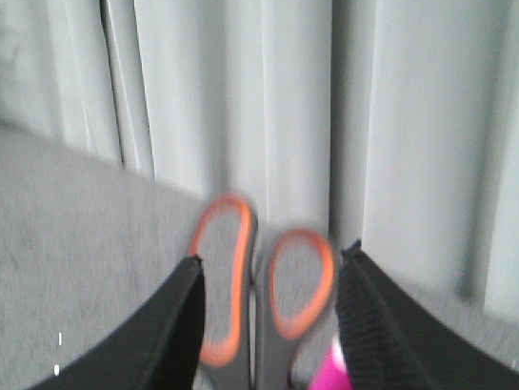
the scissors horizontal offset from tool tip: 0.2 centimeters to the right
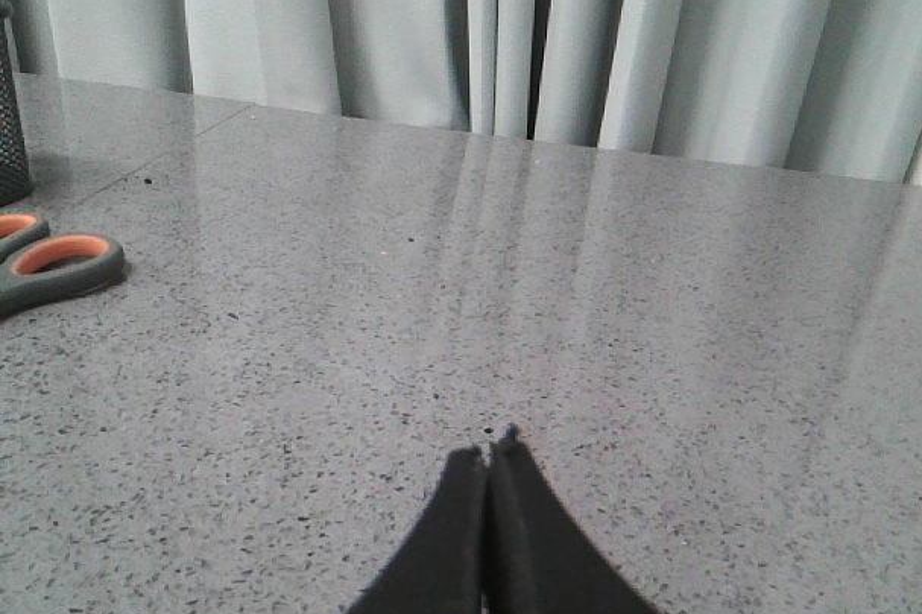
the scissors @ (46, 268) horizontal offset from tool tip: 19.5 centimeters to the left
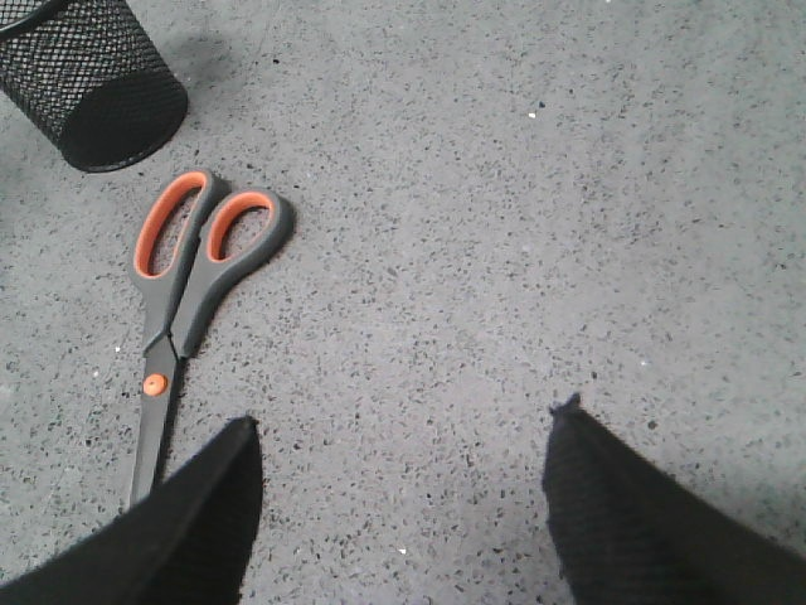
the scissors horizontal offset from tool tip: 10.5 centimeters to the left
